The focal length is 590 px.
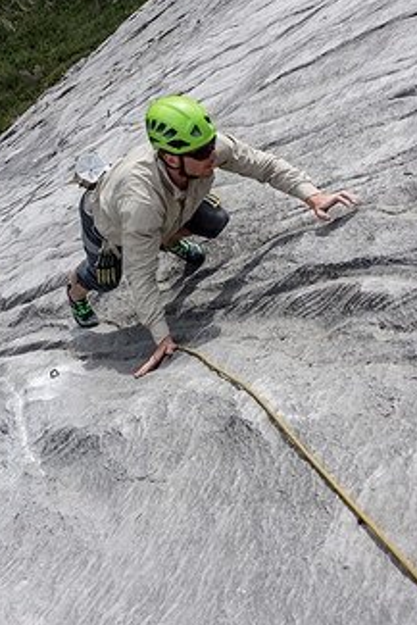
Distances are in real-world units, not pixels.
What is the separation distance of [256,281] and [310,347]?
4.40 feet

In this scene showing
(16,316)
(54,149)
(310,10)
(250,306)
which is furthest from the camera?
(54,149)

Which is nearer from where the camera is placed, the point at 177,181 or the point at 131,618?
the point at 131,618

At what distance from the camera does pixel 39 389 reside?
7.09 metres

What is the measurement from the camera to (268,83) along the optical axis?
35.8ft

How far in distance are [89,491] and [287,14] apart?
12.3 m

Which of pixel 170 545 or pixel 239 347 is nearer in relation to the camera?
pixel 170 545

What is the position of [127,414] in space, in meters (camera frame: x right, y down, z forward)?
(-0.76, 0.96, 5.64)

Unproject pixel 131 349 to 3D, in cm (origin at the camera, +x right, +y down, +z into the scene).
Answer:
(-91, 43, 706)

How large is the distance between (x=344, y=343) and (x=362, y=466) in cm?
131

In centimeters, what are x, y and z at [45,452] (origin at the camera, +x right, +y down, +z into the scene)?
(-164, 140, 598)

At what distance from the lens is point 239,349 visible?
5.88 metres

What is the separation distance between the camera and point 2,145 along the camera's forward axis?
2321 cm

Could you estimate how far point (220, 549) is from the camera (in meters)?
4.32

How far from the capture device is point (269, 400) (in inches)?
195

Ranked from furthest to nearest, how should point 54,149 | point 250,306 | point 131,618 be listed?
1. point 54,149
2. point 250,306
3. point 131,618

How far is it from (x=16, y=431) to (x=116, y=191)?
9.47 feet

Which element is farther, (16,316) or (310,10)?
(310,10)

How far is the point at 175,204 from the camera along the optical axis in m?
5.87

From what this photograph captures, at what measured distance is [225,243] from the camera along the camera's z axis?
7370mm

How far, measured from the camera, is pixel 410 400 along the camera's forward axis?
435 cm

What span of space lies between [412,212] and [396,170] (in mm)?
769

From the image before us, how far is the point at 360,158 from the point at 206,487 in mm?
4237
